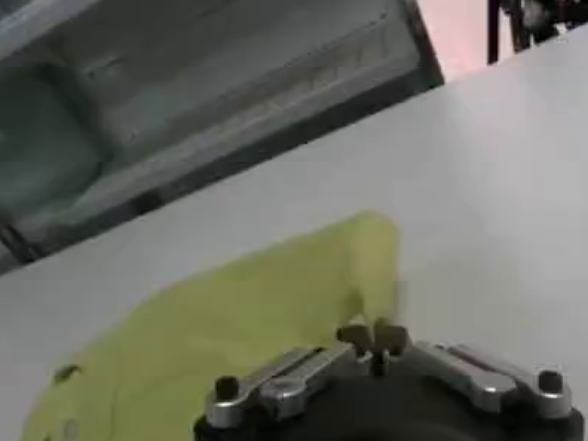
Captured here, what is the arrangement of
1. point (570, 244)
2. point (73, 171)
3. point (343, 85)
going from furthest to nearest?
point (73, 171) > point (343, 85) > point (570, 244)

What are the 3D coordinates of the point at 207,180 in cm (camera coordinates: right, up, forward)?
(-25.0, 11.7, 150.3)

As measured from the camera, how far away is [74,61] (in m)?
1.43

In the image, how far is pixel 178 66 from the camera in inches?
54.52

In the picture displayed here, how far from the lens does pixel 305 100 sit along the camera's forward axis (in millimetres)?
1011

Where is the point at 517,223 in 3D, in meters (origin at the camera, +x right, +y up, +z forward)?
(0.132, -0.002, 0.276)

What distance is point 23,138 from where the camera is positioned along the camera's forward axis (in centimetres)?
126.1

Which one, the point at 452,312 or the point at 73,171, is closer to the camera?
the point at 452,312

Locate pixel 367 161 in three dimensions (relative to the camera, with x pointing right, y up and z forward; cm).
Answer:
(7.0, 5.5, 45.8)

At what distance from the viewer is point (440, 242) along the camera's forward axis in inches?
11.83

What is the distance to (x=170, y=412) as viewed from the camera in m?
0.30

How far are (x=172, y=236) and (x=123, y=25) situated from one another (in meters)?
1.01

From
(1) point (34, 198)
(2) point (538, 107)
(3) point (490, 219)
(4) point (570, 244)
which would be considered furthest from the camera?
(1) point (34, 198)

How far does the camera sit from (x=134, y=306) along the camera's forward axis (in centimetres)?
45.0

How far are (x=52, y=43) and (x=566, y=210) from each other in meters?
1.47

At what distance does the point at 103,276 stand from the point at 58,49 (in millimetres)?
1088

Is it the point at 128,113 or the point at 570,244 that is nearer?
the point at 570,244

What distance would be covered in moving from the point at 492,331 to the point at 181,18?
4.235 feet

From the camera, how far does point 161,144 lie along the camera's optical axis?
1.32 meters

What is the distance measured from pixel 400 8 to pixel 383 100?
0.23 m

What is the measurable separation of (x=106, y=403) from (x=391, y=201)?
0.24m

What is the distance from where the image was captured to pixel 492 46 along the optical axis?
117.9 cm

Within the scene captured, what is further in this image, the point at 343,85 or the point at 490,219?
the point at 343,85
